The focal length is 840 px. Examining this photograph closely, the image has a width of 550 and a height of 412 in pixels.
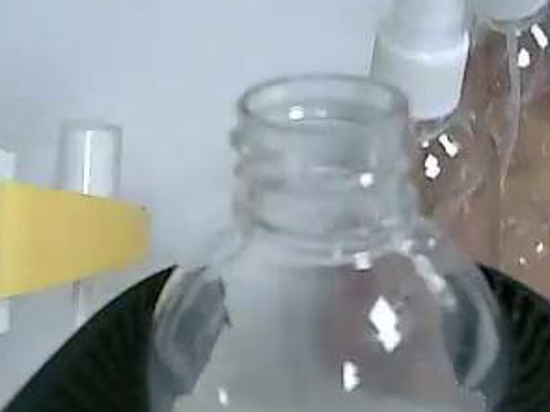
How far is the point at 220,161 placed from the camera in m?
0.41

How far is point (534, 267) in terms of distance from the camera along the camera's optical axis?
1.048ft

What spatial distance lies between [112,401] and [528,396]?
0.165 ft

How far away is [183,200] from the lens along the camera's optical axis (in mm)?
400

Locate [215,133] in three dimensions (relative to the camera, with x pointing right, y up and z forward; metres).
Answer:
(-0.030, 0.037, 0.432)

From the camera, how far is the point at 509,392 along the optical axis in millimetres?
104

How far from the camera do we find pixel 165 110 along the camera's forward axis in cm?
45.2

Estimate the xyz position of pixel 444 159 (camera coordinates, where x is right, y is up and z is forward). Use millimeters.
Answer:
(47, 13, 228)

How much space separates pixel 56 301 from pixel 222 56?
17.6cm

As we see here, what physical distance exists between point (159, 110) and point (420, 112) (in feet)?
0.87

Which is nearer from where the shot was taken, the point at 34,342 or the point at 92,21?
the point at 34,342

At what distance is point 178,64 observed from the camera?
1.571ft

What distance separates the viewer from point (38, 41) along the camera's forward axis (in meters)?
0.52

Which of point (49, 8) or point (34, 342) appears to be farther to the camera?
point (49, 8)

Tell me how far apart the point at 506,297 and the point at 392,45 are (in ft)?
0.31

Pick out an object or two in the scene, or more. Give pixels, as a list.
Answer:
- clear open-necked plastic bottle [319, 144]

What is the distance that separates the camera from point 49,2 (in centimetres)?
54.9
